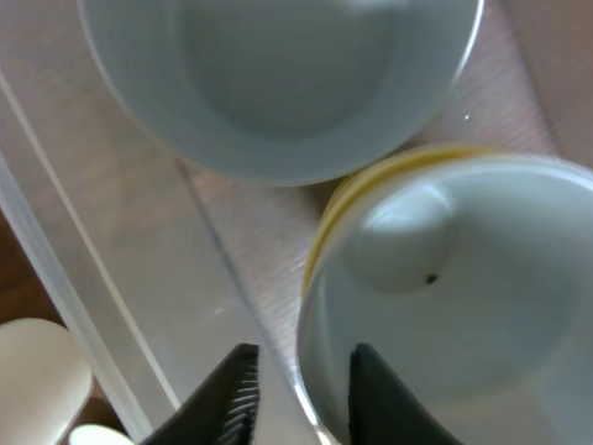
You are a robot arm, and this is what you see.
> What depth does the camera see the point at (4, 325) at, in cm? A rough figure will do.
19 cm
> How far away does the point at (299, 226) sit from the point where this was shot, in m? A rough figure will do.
0.19 m
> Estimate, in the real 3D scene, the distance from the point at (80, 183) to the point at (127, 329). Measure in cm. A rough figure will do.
8 cm
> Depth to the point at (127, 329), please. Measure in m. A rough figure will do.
0.20 m
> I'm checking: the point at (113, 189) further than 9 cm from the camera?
yes
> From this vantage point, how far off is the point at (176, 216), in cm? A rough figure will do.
19 cm
